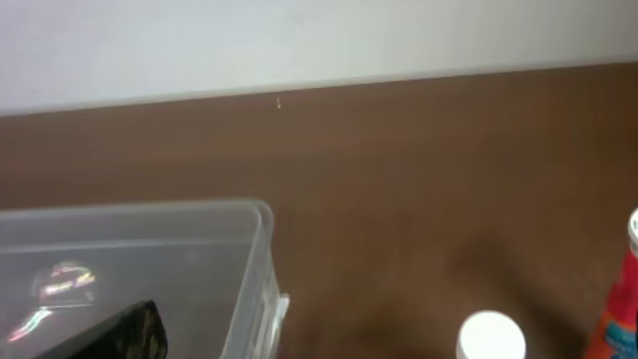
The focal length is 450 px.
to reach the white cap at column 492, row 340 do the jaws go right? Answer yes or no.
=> yes
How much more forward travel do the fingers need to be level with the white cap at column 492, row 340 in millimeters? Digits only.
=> 74
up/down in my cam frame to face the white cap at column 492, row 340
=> down
